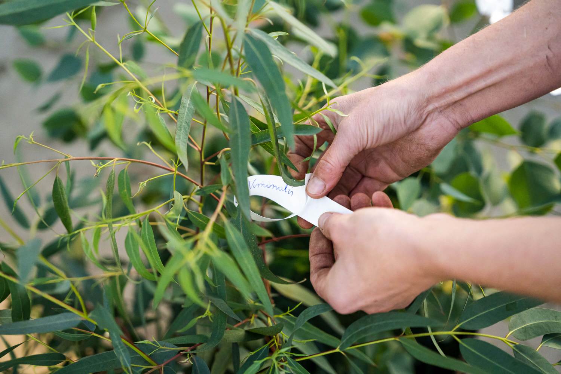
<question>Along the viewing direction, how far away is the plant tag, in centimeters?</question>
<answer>52.9 cm</answer>
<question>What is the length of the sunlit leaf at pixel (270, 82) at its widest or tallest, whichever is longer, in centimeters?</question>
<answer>8.1 cm</answer>
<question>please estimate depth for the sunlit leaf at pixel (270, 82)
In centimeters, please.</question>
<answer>38.2 cm</answer>
